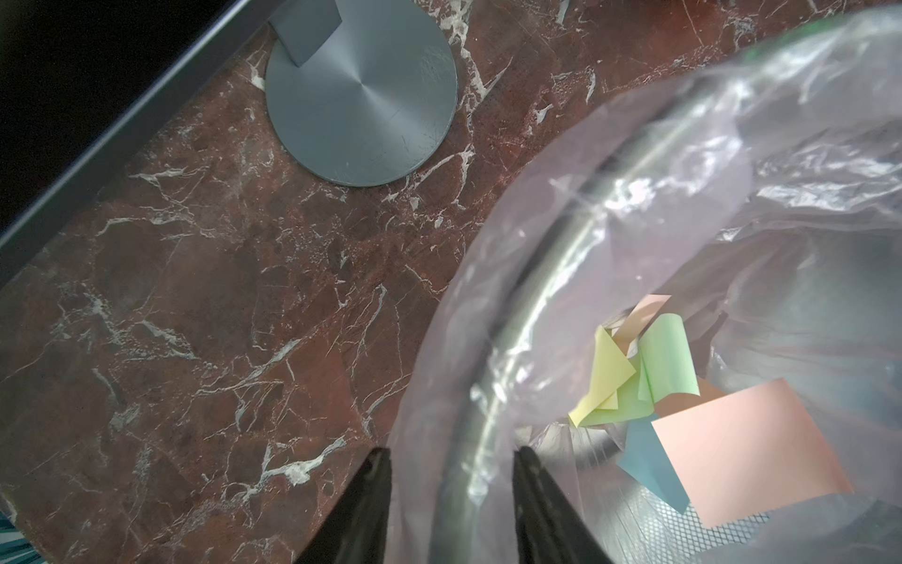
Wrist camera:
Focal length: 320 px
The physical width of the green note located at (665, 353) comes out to 3.6 cm.
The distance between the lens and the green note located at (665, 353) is 21.8 cm.
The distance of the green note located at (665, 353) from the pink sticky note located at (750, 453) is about 6.4 cm.
